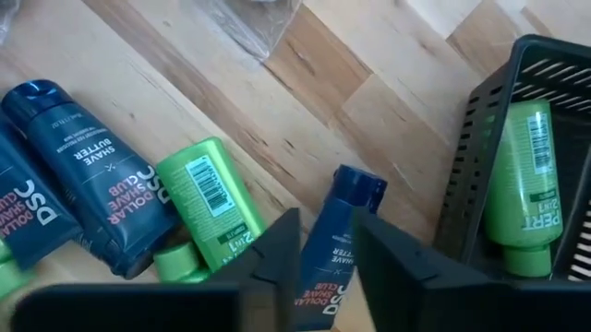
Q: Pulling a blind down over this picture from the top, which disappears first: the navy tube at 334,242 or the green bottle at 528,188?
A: the green bottle
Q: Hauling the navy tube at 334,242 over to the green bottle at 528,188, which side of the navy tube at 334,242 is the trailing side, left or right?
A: left
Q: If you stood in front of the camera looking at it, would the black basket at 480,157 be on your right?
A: no
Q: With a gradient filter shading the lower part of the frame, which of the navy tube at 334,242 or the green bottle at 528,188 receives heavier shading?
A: the navy tube
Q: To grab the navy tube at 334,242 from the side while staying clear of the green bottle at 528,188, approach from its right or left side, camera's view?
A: left
